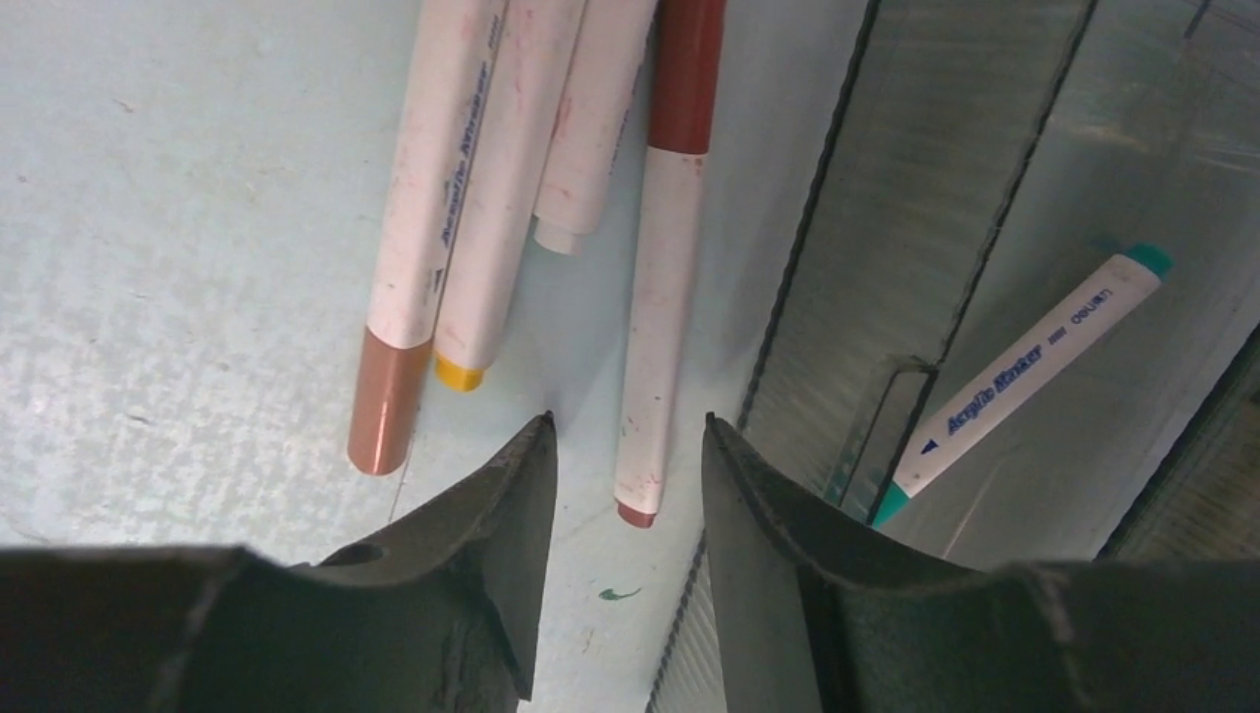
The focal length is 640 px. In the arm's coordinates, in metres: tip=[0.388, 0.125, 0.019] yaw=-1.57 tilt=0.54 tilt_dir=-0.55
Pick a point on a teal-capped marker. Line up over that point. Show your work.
Teal-capped marker: at (1122, 282)
Where the gripper would land: (619, 414)
Error right in the picture: about 0.138 m
Error up in the picture: about 0.025 m
Picture right, in the arm's axes = (cos(yaw), sin(yaw)) = (cos(-1.57), sin(-1.57)) = (0.001, -1.000)
Picture up, in the arm's axes = (-sin(yaw), cos(yaw)) = (1.000, 0.001)
Move = error right * picture right + error up * picture up = 0.138 * (0.001, -1.000) + 0.025 * (1.000, 0.001) = (0.025, -0.138) m
Target = tip + move = (0.388, 0.125) + (0.025, -0.138) = (0.413, -0.013) m
Length of the move = sqrt(0.025^2 + (-0.138)^2) = 0.140 m
Already lined up (within 0.02 m)? 0.140 >= 0.02, so no
